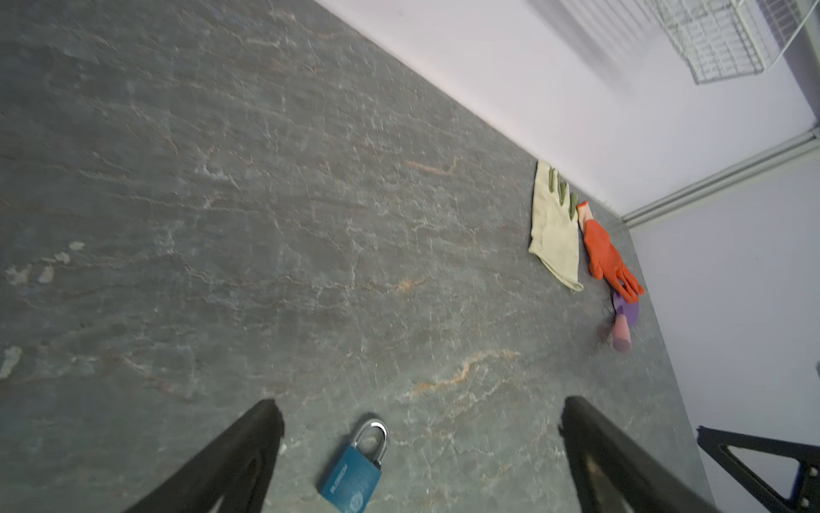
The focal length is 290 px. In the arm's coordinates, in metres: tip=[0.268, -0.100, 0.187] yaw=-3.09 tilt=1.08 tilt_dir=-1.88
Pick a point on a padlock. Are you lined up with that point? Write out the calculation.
Padlock: at (348, 487)
Spot straight below the gripper: (287, 422)
Gap right in the picture: about 0.049 m
Gap up in the picture: about -0.041 m
Picture right, in the arm's axes = (cos(yaw), sin(yaw)) = (cos(-3.09), sin(-3.09)) = (-0.999, -0.052)
Picture up, in the arm's axes = (-sin(yaw), cos(yaw)) = (0.052, -0.999)
Move = gap right * picture right + gap up * picture up = 0.049 * (-0.999, -0.052) + (-0.041) * (0.052, -0.999) = (-0.051, 0.038) m
Target = tip + move = (0.268, -0.100) + (-0.051, 0.038) = (0.217, -0.062) m
Length of the move = sqrt((-0.051)^2 + 0.038^2) = 0.064 m
Lined up (within 0.02 m)? 0.064 >= 0.02, so no
